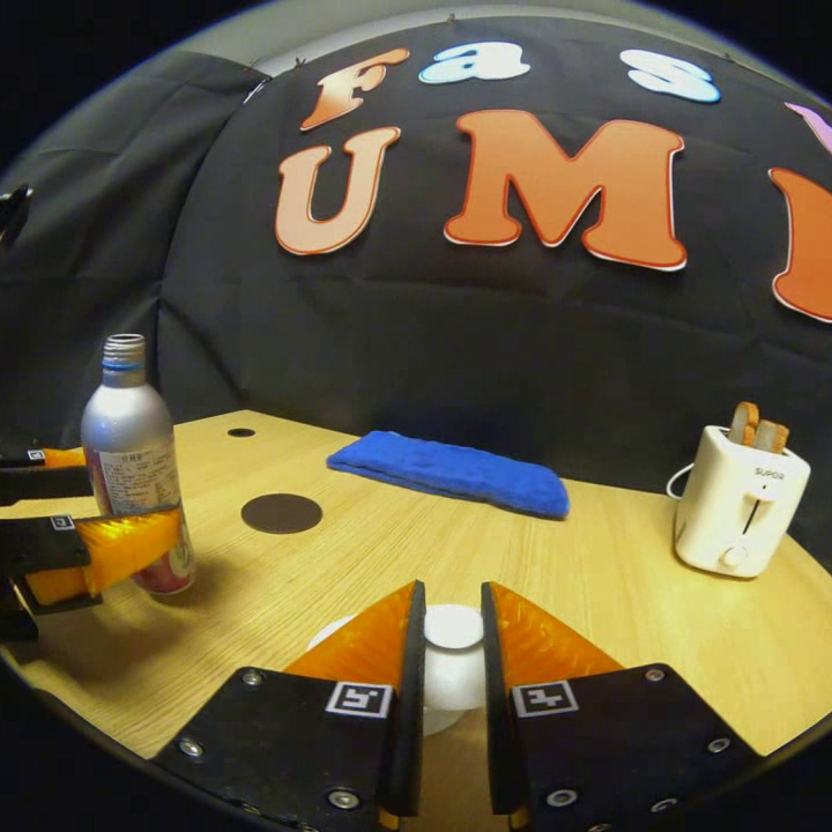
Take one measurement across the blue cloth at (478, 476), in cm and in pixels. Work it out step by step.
Physical span ≈ 35.7 cm
Edges: (343, 447), (567, 496)
Span in pixels = sqrt((567 - 343)^2 + (496 - 447)^2) = 229 px
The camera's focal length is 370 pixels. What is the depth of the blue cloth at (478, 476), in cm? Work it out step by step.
Depth = focal length * physical span / span in pixels = 370 * 35.7 / 229 = 57.7 cm
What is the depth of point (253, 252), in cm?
62.9
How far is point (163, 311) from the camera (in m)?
0.776
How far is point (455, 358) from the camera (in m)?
0.588
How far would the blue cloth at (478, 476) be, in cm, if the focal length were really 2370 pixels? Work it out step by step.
Depth = focal length * physical span / span in pixels = 2370 * 35.7 / 229 = 369.5 cm
